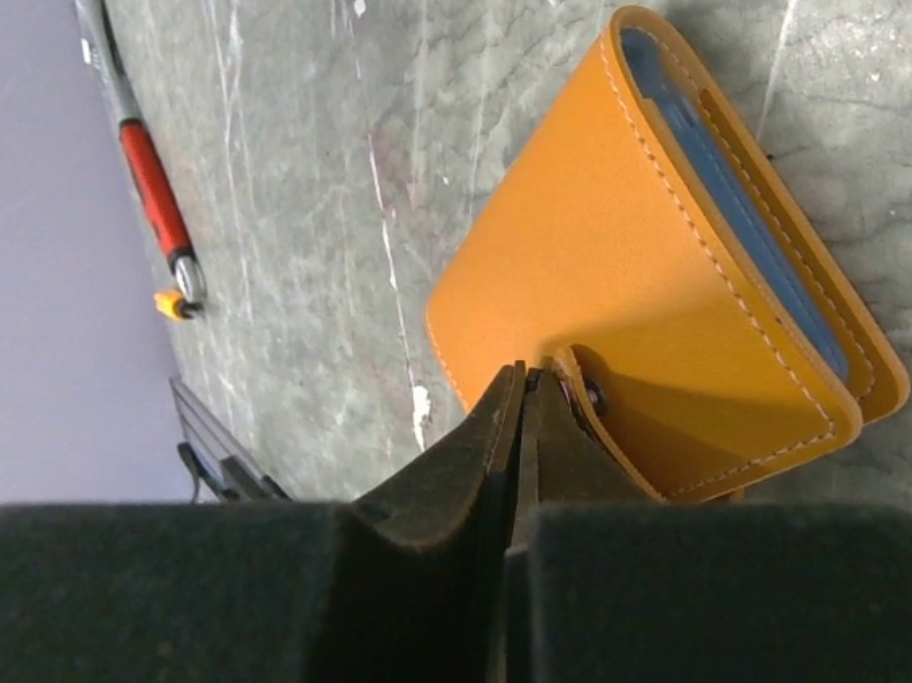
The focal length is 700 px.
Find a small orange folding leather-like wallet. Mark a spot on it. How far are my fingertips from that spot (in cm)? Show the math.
Where the fingertips would meet: at (531, 380), depth ≈ 14.9 cm
Small orange folding leather-like wallet: at (643, 275), depth ≈ 10.8 cm
Ahead = object depth - fingertip depth = 10.8 - 14.9 = -4.1 cm
Right of the fingertips ≈ 1.9 cm
Down from the fingertips ≈ -2.1 cm
Straight-line distance = √(ahead² + right² + down²) = √((-4.1)² + 1.9² + (-2.1)²) = 5.0 cm
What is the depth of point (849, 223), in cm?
9.2
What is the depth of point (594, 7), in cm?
11.5
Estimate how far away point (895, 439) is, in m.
0.10
